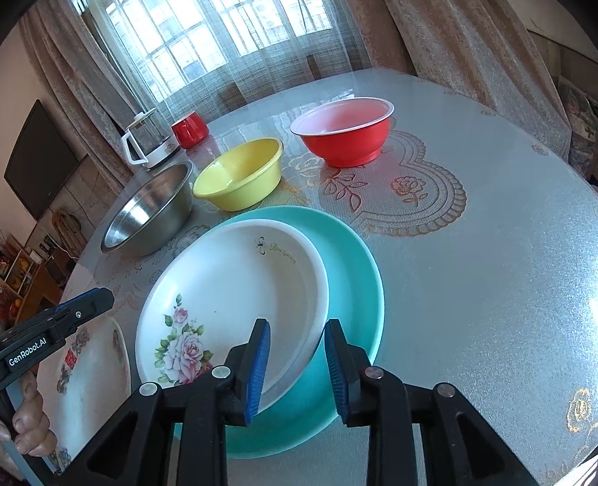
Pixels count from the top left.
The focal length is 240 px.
The point at (x=324, y=184) — depth (cm)?
24.9 cm
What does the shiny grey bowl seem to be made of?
It seems to be made of metal.
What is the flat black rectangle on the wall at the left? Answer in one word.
Television
What's the depth to the floral white plate near (x=231, y=301) (cm)?
17.4 cm
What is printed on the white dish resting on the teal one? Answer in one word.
Flowers
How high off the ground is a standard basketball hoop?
10 feet, about 3 metres
The teal plate near (x=354, y=269) — depth (cm)?
15.4 cm
distance camera the desk near (x=501, y=262)
Answer in cm.
12.8 cm
